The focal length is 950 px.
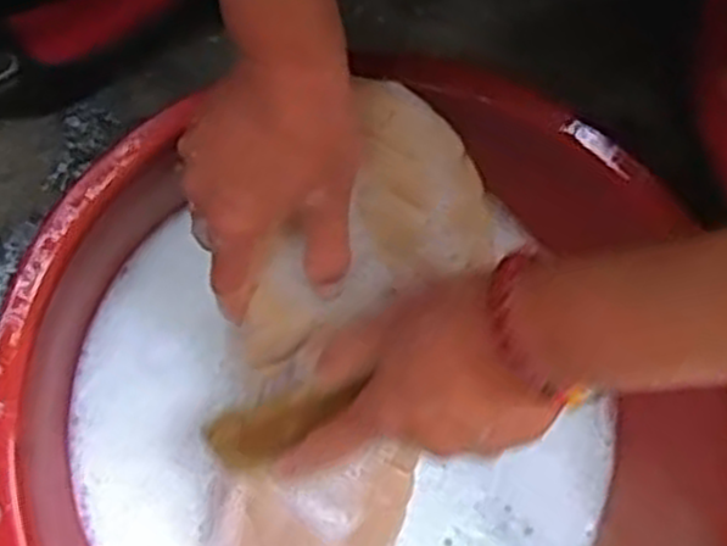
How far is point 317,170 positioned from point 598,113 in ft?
0.952

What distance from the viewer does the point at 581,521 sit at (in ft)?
1.893

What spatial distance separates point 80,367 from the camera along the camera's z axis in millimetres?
510

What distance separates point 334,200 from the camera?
40.7cm

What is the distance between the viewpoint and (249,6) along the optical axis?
0.347 metres

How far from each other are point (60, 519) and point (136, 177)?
184 millimetres

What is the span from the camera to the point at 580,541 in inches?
22.63

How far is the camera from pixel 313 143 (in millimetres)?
383

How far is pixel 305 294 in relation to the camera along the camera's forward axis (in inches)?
17.75

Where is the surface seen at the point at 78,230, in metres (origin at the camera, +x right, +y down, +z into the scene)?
(-0.141, -0.020, 0.454)

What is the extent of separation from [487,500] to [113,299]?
233mm

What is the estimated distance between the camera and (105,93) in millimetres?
563

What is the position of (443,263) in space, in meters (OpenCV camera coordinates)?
(0.035, -0.006, 0.462)

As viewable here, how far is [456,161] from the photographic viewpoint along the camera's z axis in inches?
17.84

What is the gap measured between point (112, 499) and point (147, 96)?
236 mm

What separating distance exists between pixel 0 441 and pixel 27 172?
0.609ft

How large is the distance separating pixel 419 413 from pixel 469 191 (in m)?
0.115

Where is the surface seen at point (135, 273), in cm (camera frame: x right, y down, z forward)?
(-12.8, 0.1, 52.2)
